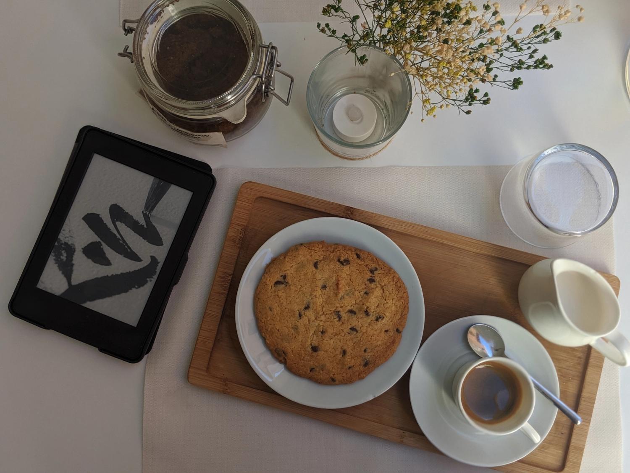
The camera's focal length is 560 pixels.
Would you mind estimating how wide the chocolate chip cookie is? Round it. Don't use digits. Twelve centimetres
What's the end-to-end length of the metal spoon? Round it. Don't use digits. Twelve centimetres
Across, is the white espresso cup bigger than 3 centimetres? Yes
